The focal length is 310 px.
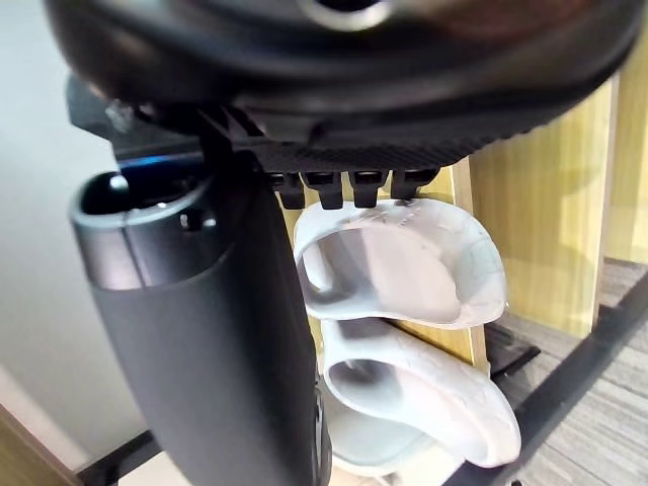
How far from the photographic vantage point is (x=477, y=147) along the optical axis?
63mm

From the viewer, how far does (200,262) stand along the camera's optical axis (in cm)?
4.9

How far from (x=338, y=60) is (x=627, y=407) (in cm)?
90.3

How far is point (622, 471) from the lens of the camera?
0.679 metres

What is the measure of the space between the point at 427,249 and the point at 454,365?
0.099 m

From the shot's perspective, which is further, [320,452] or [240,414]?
[320,452]

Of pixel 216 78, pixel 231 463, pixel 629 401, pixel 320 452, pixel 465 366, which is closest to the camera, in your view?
pixel 216 78

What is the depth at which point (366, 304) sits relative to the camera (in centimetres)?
21.1

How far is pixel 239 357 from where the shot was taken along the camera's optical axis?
57 mm

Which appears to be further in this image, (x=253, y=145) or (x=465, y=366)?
(x=465, y=366)

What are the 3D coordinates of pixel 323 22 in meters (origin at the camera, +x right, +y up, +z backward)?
(-0.001, 0.029, -0.040)

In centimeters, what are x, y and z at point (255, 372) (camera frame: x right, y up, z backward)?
(-1.5, -2.5, -6.0)

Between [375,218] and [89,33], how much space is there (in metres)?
0.128

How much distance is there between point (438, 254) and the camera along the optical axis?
0.158 meters

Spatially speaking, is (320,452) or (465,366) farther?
(465,366)

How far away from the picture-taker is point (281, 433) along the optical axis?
0.223 ft

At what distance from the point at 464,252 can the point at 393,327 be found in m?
0.111

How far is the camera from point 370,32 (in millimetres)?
41

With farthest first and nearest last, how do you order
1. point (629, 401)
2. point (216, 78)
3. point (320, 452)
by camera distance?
point (629, 401) > point (320, 452) > point (216, 78)

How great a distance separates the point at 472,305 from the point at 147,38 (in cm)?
16.9

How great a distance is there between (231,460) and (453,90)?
0.080 m

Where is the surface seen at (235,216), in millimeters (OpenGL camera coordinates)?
(-17, 5, -54)

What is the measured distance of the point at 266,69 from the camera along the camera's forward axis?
0.140 ft
